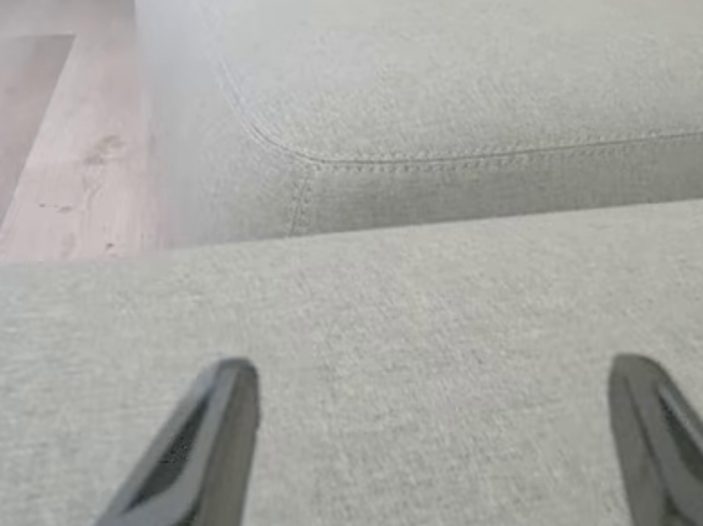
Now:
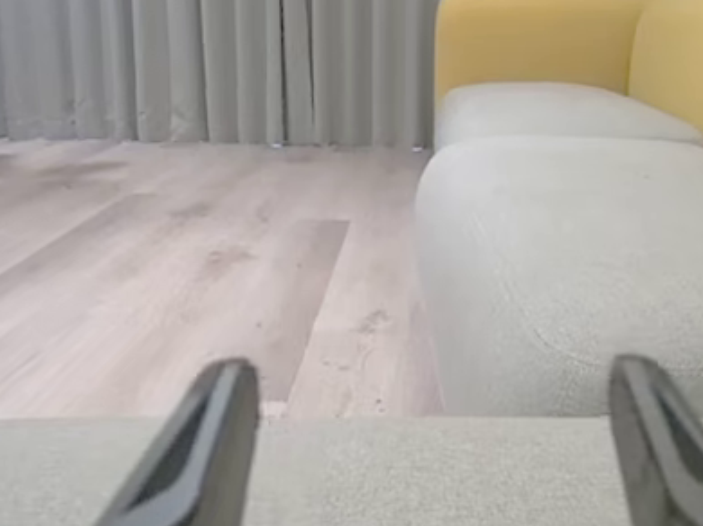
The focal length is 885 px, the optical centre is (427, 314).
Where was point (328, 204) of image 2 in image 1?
[49, 17]
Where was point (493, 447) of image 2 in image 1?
[107, 302]
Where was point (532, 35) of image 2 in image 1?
out of view
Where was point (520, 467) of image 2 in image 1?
[146, 336]
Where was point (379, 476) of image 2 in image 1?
out of view
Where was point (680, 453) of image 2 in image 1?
on the gripper
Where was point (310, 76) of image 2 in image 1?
out of view
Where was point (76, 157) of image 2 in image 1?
out of view
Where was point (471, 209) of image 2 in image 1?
out of view
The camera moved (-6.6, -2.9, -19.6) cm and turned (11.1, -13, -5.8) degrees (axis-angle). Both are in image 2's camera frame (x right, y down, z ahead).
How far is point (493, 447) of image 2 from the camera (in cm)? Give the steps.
In image 1: (107, 302)
Lens distortion: small
With the camera's turn undone = (107, 302) rotated by (-11.1, 13, 5.8) degrees = (312, 450)
Disparity in x = 312 - 493 = -181 px
Pixels from centre = 312 - 427 = -115 px
Depth = (focal length × move right - pixels from centre × move ahead) / disparity = (885 × (-6.6) - (-115) × (-19.6)) / (-181) = (-5841 - 2254) / (-181) = -8095 / (-181) = 44.7 cm
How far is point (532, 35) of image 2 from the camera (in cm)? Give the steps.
In image 1: out of view, so can't triangulate
Estimated depth ≈ 285.5 cm
